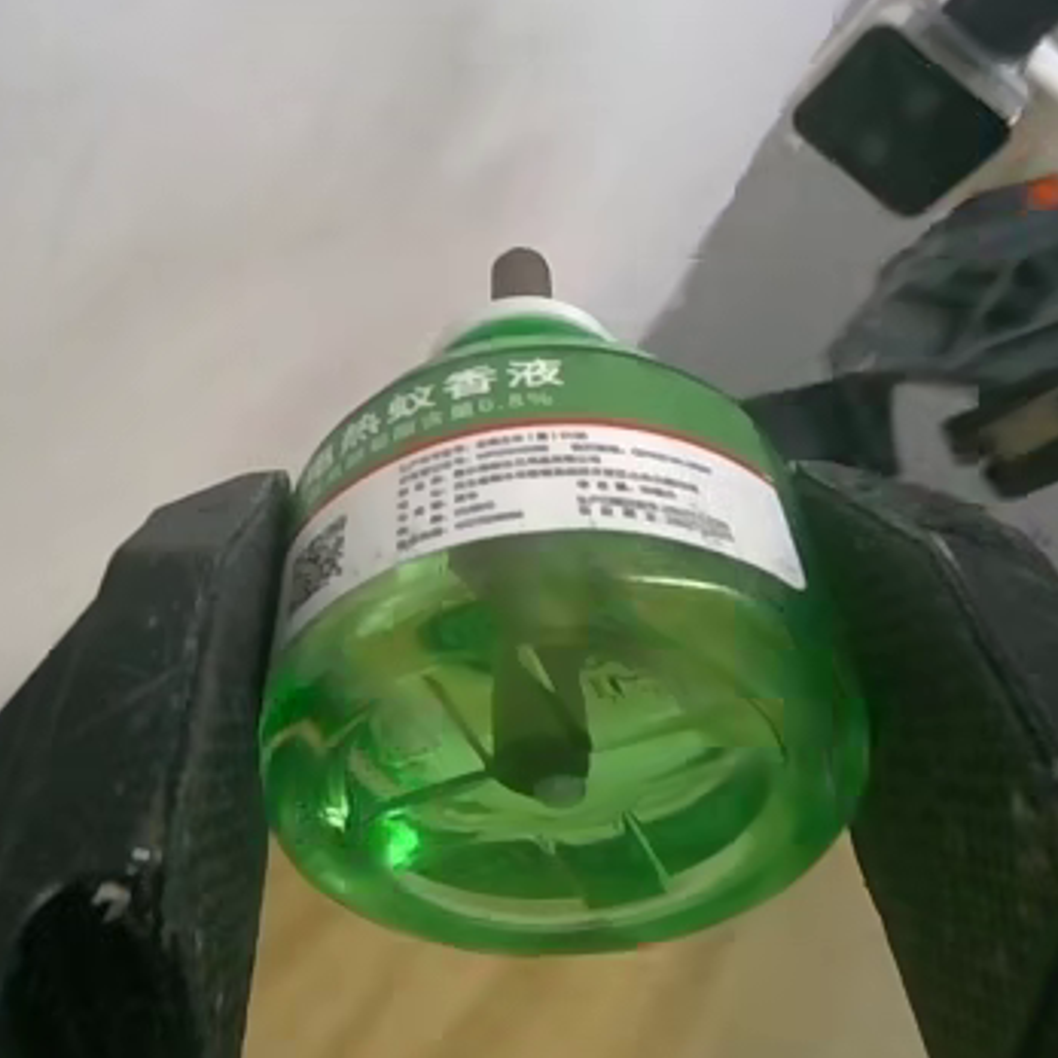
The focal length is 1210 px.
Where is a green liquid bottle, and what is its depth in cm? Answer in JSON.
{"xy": [550, 638], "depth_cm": 7.8}
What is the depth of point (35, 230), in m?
0.223
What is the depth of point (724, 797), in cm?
8.5
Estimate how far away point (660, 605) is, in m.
0.076
